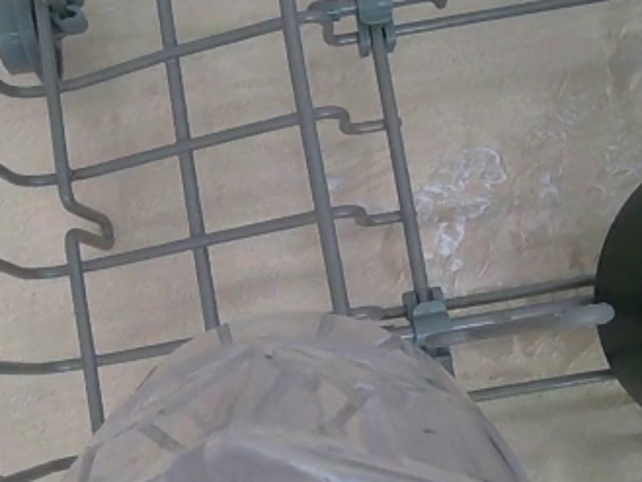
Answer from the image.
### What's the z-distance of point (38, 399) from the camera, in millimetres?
259 mm.

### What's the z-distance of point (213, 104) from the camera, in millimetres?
280 mm.

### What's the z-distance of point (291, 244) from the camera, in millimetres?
270 mm.

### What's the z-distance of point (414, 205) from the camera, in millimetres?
267 mm.

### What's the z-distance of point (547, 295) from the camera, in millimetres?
268 mm.

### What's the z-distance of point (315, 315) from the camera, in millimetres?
241 mm.

